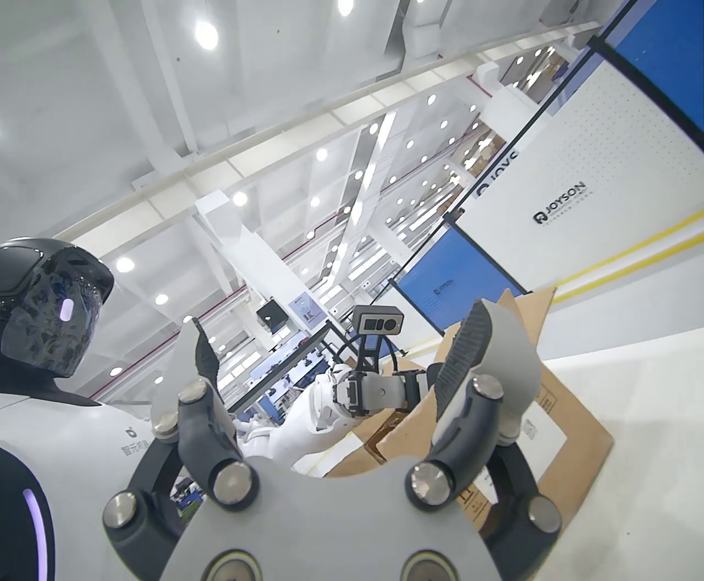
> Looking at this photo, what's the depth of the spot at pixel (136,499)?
64 mm
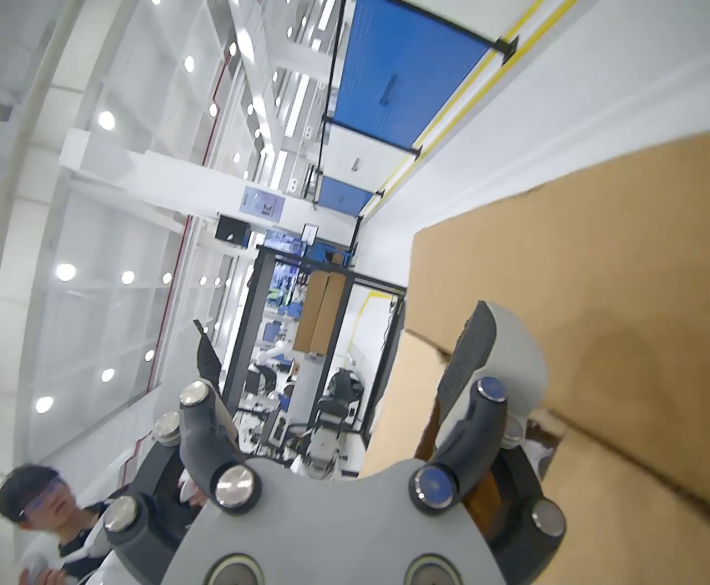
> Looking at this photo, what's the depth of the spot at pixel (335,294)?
946 mm
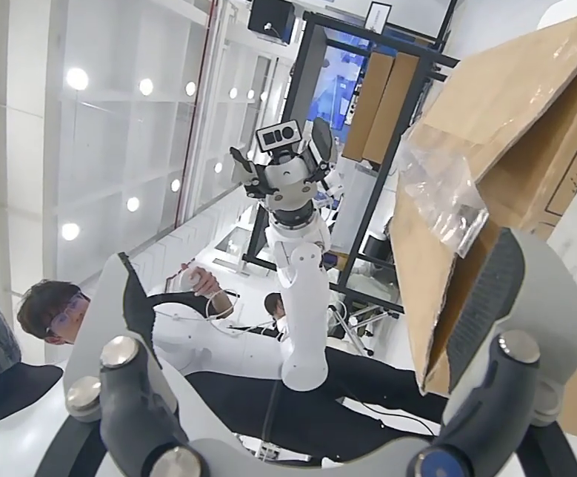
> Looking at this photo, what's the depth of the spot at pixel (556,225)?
175 mm
